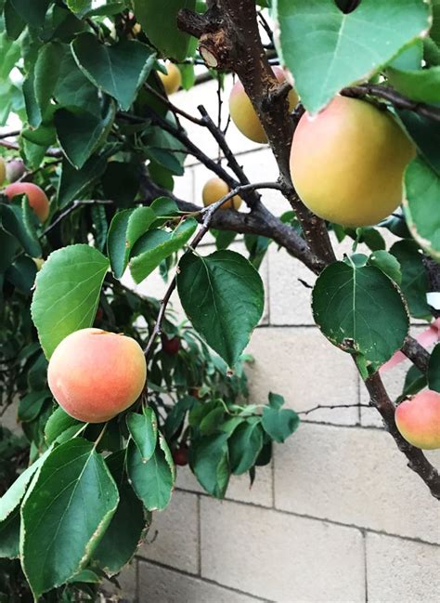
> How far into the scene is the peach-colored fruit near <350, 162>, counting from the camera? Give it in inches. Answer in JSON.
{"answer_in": 14.3}
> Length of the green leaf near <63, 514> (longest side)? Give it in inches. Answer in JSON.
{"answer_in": 3.1}
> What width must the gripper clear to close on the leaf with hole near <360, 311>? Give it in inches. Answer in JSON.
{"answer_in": 2.2}
